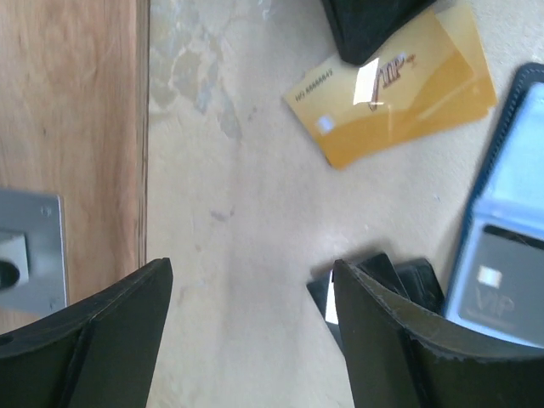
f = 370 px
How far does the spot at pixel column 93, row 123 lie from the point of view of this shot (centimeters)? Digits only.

24.1

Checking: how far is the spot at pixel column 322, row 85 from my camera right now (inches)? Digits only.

8.1

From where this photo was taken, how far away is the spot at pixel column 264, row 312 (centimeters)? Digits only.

25.4

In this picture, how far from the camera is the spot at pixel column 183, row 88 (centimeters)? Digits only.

23.4

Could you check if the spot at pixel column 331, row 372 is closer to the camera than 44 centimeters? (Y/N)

Y

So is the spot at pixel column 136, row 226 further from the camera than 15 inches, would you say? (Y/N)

N

